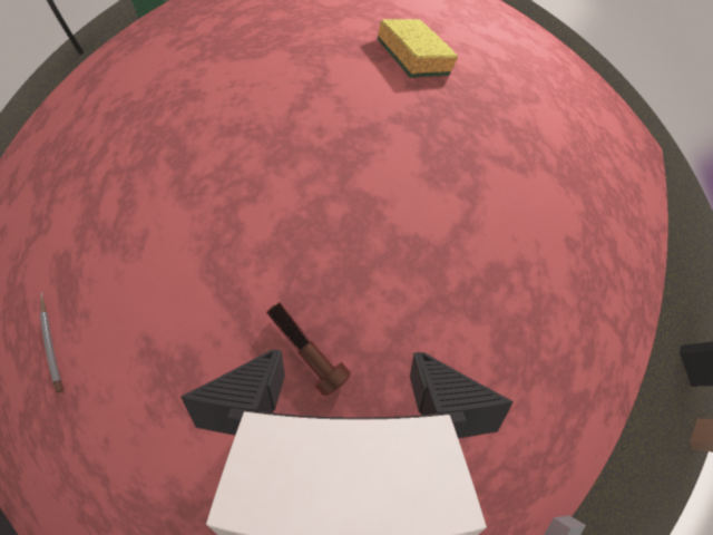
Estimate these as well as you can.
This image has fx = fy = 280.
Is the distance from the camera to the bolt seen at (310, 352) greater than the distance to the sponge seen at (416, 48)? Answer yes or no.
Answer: No.
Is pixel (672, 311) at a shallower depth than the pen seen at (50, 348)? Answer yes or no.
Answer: No.
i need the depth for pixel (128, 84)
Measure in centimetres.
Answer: ~21.9 cm.
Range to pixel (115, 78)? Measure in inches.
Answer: ~8.7 in.
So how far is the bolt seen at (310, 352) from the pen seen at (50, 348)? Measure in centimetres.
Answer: ~25.5 cm.
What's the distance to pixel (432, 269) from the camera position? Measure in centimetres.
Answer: ~19.7 cm.
